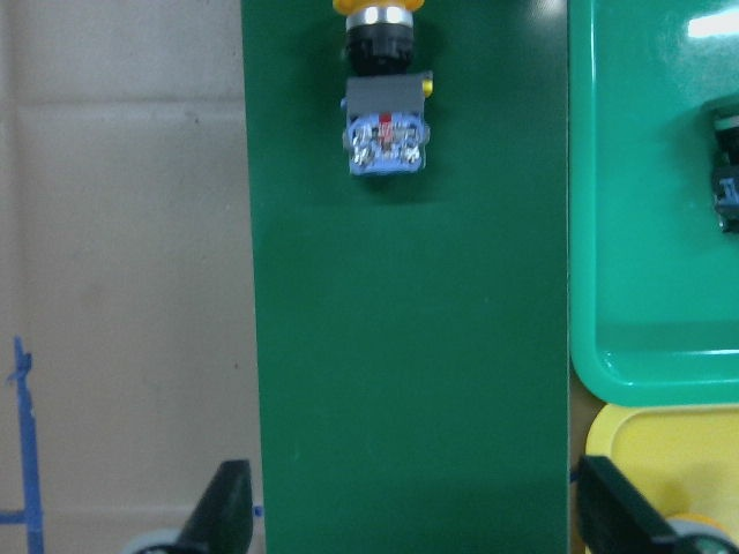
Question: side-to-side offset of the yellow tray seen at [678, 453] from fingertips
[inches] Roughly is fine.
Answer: right by 7 in

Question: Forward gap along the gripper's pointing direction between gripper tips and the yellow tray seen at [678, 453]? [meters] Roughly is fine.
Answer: 0.16 m

